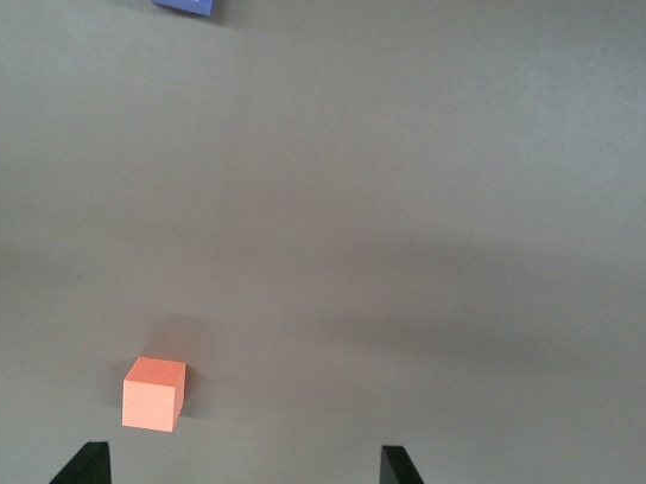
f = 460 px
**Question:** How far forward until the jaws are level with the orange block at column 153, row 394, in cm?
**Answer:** 35.7 centimeters from the fingertips.

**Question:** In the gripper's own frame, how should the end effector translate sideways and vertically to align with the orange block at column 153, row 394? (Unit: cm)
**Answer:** Move the gripper 13.1 centimeters left and 10.7 centimeters down.

